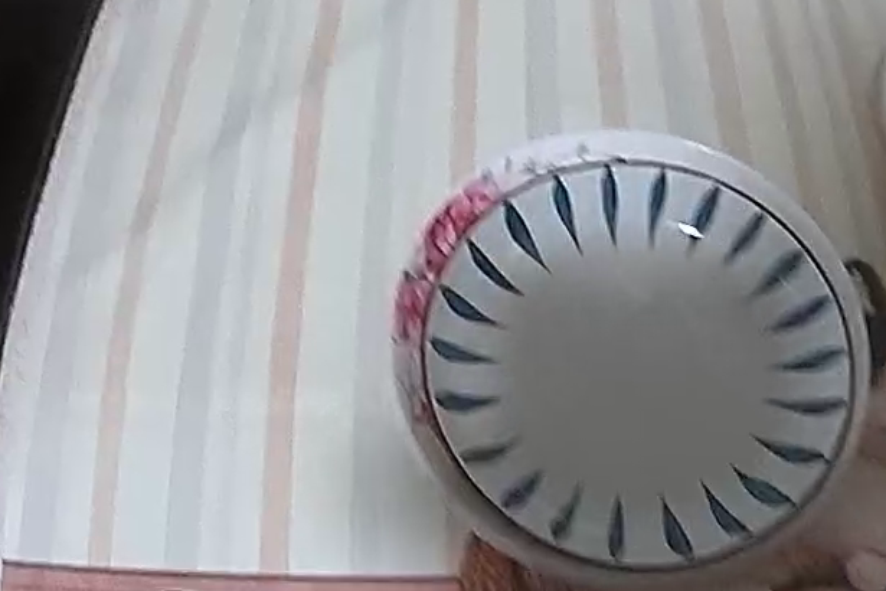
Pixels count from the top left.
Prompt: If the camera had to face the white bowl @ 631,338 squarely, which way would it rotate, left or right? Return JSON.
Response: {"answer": "right"}

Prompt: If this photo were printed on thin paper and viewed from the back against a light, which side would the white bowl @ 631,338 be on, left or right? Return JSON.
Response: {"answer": "left"}

